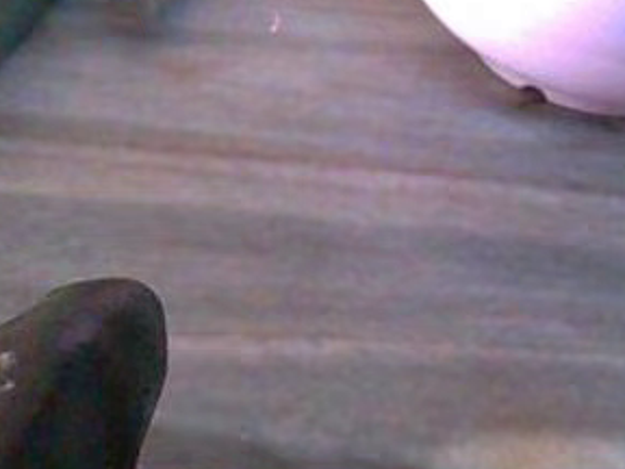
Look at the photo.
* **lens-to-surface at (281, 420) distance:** 144 millimetres.
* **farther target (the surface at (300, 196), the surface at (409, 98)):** The surface at (409, 98).
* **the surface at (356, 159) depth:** 205 millimetres.
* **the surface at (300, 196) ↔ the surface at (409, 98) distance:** 53 millimetres.
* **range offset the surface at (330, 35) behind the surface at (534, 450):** 108 millimetres.
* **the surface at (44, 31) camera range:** 240 millimetres.
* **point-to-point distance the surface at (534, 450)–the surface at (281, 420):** 43 millimetres.
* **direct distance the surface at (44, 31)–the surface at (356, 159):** 94 millimetres.
